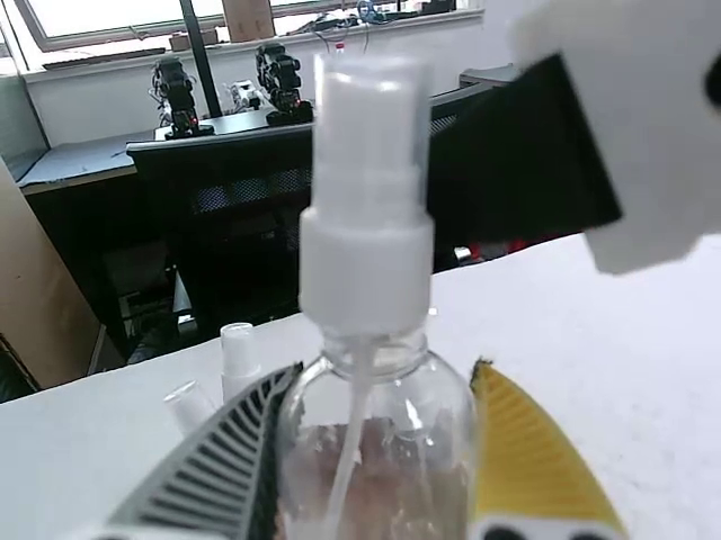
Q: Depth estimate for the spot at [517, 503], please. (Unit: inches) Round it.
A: 4 inches
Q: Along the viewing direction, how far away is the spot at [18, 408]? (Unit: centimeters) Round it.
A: 40 centimeters
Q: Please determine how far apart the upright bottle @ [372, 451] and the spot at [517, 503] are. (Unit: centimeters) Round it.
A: 3 centimeters
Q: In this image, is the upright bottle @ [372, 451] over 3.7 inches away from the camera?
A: Yes
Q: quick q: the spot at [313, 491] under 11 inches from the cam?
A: Yes
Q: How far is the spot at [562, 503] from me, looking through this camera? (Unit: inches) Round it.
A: 4 inches
